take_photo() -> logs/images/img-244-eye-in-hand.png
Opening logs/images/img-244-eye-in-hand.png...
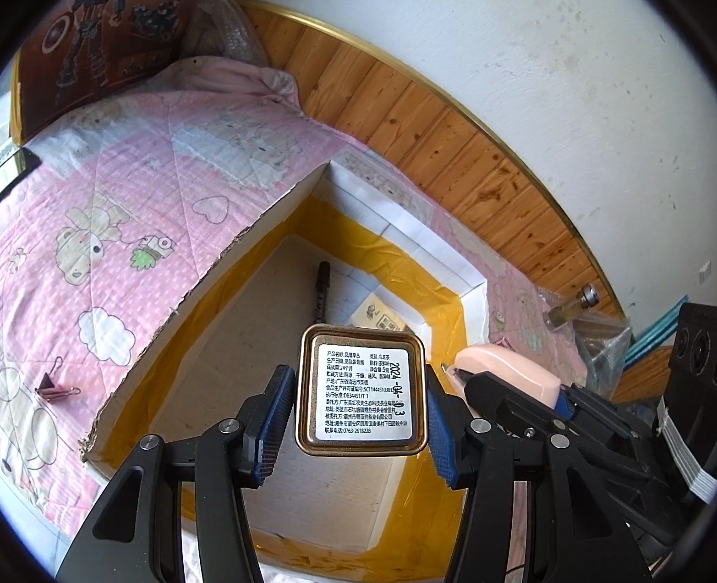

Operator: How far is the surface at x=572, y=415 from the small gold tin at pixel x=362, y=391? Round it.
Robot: 12 cm
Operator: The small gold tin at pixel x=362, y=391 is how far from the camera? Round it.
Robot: 9 cm
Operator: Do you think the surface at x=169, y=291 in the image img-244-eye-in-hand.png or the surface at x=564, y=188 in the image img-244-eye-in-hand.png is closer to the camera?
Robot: the surface at x=169, y=291 in the image img-244-eye-in-hand.png
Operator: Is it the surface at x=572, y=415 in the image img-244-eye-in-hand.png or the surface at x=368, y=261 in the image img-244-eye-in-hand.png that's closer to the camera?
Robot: the surface at x=572, y=415 in the image img-244-eye-in-hand.png
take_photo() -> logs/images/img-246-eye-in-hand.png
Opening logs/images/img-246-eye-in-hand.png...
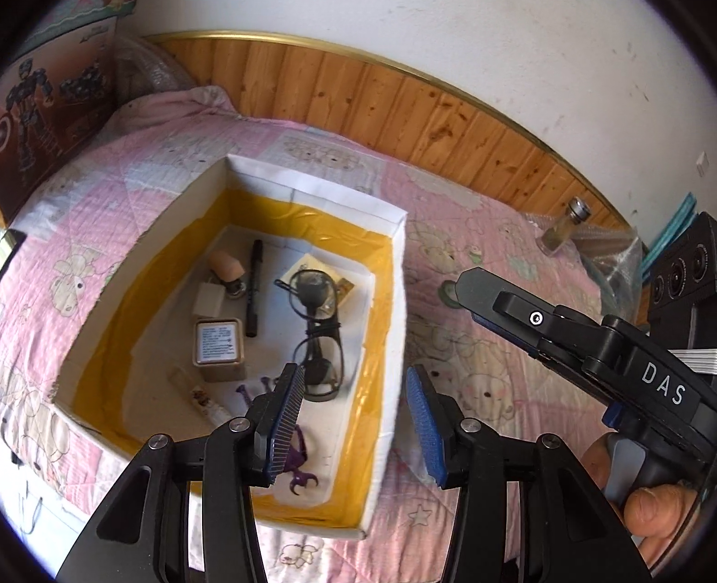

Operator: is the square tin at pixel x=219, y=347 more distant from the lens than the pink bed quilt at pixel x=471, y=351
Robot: no
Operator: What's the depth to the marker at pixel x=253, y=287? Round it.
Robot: 31 cm
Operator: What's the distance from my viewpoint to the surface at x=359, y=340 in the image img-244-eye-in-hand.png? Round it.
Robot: 10 cm
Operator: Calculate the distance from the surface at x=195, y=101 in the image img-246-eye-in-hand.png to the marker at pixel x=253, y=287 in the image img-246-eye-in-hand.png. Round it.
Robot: 56 cm
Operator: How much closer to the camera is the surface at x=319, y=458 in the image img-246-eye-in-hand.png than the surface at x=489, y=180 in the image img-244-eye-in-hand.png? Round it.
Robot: 36 cm
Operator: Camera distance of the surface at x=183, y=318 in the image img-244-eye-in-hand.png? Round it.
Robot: 13 cm
